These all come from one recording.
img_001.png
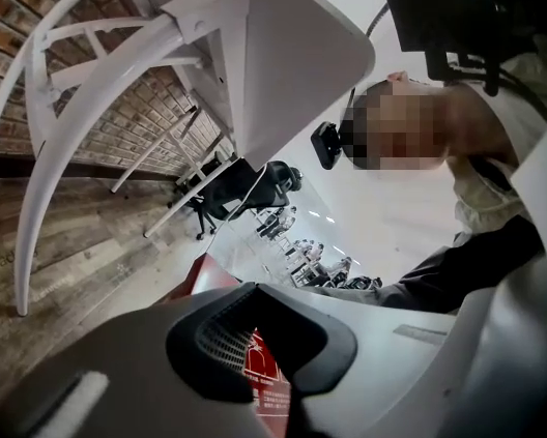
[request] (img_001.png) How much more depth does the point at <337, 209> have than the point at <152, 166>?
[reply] Roughly 344.9 centimeters
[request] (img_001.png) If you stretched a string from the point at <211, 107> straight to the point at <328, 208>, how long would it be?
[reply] Roughly 445.5 centimeters
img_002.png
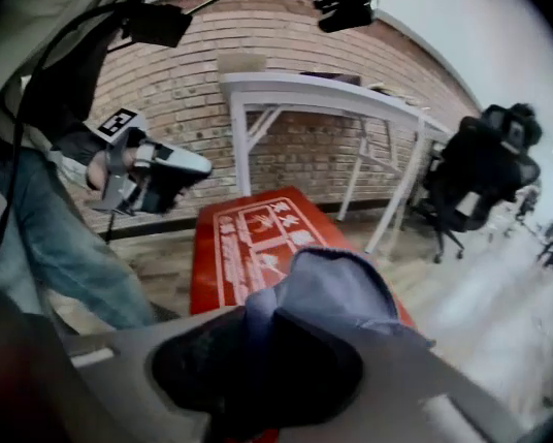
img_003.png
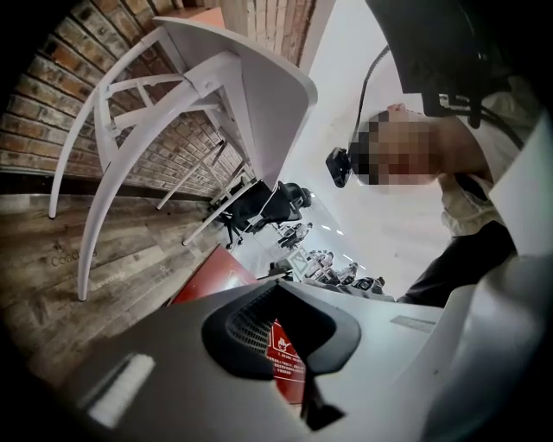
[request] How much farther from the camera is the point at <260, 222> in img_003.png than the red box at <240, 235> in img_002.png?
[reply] 122.5 centimeters
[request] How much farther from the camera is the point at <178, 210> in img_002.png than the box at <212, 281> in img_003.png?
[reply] 80.4 centimeters
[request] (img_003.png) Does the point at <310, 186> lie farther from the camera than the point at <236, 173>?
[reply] Yes
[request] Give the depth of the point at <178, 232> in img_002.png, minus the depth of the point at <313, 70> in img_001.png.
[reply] 92.7 centimeters
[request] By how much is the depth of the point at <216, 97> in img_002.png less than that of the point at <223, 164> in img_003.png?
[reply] 66.3 centimeters
